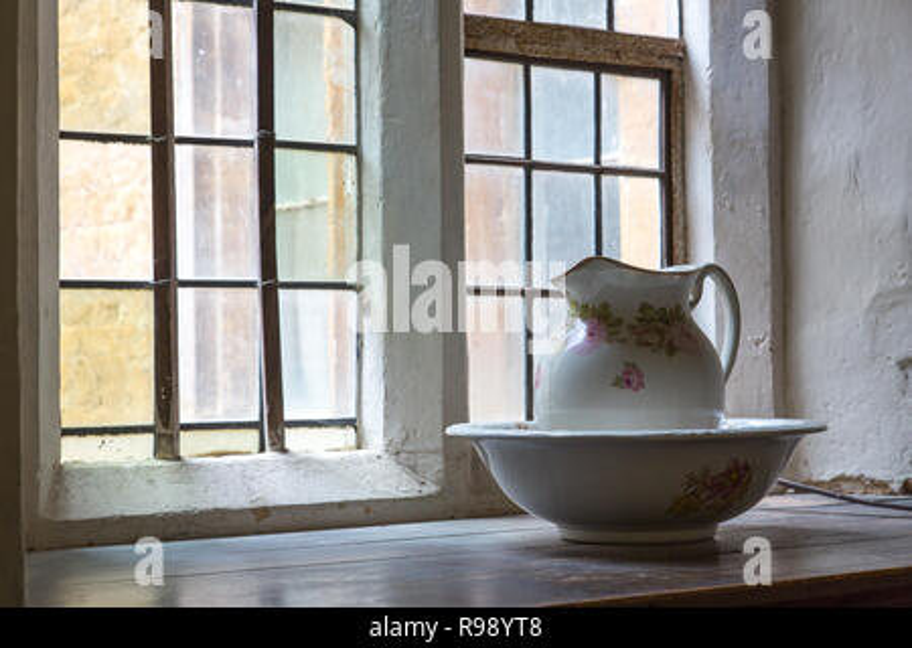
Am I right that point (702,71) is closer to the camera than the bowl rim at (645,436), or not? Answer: No
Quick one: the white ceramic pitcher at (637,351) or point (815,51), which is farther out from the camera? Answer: point (815,51)
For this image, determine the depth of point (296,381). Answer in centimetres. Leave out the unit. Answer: 243.3
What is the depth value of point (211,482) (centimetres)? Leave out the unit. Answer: 228.4
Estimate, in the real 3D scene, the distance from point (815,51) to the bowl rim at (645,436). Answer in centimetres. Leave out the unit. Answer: 86.9
